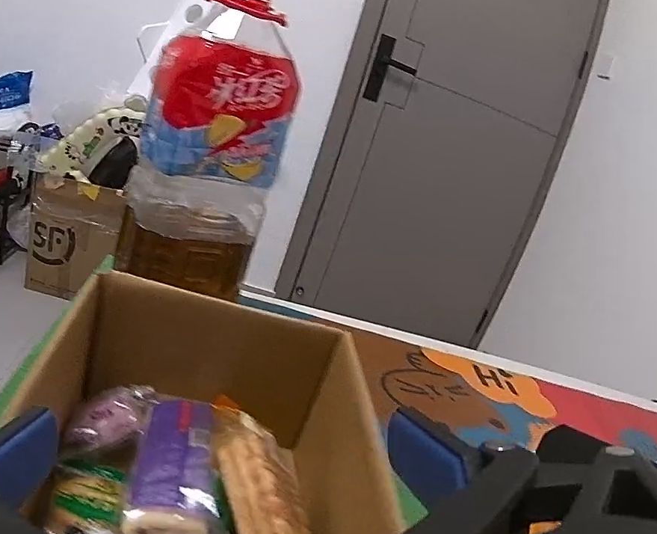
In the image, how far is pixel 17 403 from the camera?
18.0 cm

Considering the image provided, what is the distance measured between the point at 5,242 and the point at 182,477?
5.998 feet

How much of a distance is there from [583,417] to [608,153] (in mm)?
1361

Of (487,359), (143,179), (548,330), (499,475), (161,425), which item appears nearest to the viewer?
(499,475)

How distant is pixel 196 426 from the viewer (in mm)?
284

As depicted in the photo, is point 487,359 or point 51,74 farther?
point 51,74

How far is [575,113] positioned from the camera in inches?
73.98

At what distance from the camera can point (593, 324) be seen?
1532 mm

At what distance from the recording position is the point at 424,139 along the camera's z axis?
1892mm

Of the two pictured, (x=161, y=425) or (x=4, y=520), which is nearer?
(x=4, y=520)

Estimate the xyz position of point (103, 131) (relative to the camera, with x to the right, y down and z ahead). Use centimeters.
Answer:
(-61.8, -38.7, 143.9)

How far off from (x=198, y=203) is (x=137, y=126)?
118.5 centimetres

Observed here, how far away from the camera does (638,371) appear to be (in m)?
1.287

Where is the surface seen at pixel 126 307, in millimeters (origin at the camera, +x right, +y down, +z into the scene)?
(-115, 23, 305)

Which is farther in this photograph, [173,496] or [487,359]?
[487,359]

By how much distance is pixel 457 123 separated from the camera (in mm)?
1880

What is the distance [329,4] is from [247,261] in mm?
1505

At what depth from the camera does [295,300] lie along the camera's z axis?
2.079 m

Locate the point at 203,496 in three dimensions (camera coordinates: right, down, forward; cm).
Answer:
(-5.4, 10.4, 23.2)

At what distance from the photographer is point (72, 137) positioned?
1435 millimetres

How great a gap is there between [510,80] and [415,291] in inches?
33.75

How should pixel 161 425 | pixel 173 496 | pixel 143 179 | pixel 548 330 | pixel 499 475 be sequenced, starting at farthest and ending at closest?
pixel 548 330, pixel 143 179, pixel 161 425, pixel 173 496, pixel 499 475

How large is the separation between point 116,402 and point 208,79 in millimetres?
227
